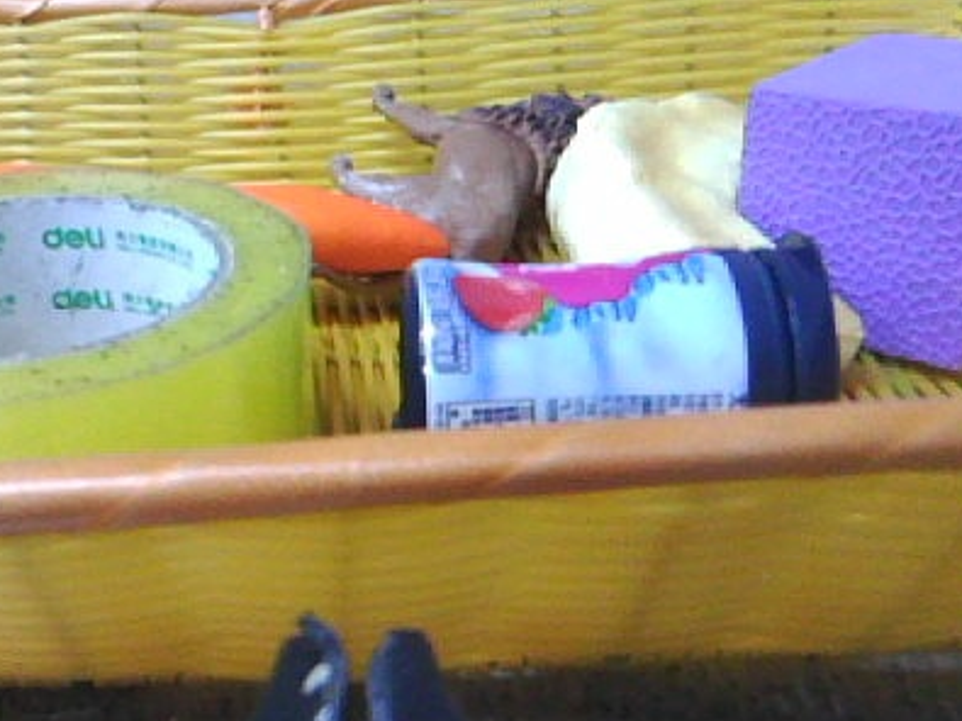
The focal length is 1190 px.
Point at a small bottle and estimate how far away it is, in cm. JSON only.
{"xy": [627, 334], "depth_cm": 22.1}
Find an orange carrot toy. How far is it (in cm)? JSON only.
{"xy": [334, 227], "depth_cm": 30.8}
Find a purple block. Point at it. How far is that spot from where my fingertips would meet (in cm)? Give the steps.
Where the fingertips would meet: pixel (350, 717), depth ≈ 11.7 cm
Purple block: pixel (924, 188), depth ≈ 26.5 cm
Ahead = object depth - fingertip depth = 26.5 - 11.7 = 14.8 cm
Right of the fingertips ≈ 12.7 cm
Down from the fingertips ≈ -7.7 cm
Total distance = √(ahead² + right² + down²) = √(14.8² + 12.7² + (-7.7)²) = 21.0 cm
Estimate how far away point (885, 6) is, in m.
0.384
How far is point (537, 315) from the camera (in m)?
0.224
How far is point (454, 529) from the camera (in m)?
0.155
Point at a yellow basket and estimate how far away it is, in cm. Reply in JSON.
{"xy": [288, 541], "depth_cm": 15.6}
